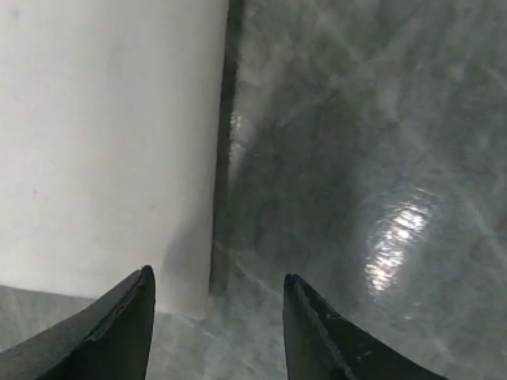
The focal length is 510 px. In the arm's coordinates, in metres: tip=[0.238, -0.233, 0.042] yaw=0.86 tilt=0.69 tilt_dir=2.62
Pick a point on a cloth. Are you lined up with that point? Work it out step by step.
Cloth: pixel (24, 60)
Spot straight below the gripper: (237, 255)
Error right in the image ≈ -0.069 m
Error up in the image ≈ 0.066 m
Image right, in the arm's axes = (cos(yaw), sin(yaw)) = (cos(0.86), sin(0.86)) = (0.652, 0.758)
Image up, in the arm's axes = (-sin(yaw), cos(yaw)) = (-0.758, 0.652)
Move = error right × image right + error up × image up = -0.069 × (0.652, 0.758) + 0.066 × (-0.758, 0.652) = (-0.095, -0.009) m
Goal = tip + move = (0.238, -0.233) + (-0.095, -0.009) = (0.143, -0.242) m
Distance to move = √((-0.095)² + (-0.009)²) = 0.095 m
Lined up (within 0.02 m)? 0.095 ≥ 0.02, so no
